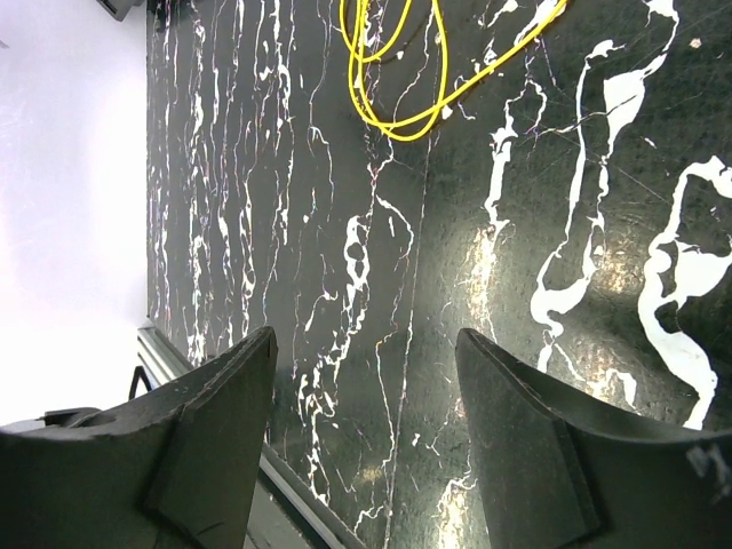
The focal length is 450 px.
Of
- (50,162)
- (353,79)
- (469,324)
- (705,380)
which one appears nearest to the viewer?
(705,380)

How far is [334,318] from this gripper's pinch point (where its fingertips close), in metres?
0.144

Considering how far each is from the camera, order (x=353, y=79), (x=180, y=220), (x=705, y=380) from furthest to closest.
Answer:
(x=180, y=220)
(x=353, y=79)
(x=705, y=380)

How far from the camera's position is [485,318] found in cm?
19.9

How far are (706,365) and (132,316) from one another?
2.663ft

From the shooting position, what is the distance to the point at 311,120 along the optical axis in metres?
0.303

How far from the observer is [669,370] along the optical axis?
142 mm

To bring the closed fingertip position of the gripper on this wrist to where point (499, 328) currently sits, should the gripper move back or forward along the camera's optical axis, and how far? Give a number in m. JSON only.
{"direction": "forward", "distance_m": 0.044}

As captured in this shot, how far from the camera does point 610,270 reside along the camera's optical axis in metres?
0.155

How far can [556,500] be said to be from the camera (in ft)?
0.234

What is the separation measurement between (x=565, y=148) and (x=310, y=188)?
0.182m

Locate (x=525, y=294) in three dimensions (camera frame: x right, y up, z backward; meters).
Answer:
(0.063, -0.006, -0.182)

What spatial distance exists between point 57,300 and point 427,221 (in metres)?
0.698

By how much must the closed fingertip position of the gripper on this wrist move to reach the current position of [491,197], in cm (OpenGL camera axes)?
(5.4, 5.5, -4.4)

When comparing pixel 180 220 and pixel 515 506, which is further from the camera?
pixel 180 220

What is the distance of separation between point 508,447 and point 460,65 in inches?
6.73

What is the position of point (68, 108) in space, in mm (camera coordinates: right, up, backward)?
(-440, 249, -644)

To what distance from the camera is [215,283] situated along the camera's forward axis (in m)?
0.464

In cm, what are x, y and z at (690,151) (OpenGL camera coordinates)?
(9.8, 3.9, -13.5)

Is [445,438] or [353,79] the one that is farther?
[353,79]

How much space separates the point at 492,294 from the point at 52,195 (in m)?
0.710

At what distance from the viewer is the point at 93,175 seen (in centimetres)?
67.9

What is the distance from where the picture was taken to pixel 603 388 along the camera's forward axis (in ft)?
0.522

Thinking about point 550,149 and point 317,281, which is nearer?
point 550,149

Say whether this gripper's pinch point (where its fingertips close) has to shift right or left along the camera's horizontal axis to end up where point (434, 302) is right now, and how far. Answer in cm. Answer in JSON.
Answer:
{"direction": "right", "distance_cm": 3.3}

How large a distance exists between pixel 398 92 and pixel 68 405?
2.568ft

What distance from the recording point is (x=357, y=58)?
260 mm
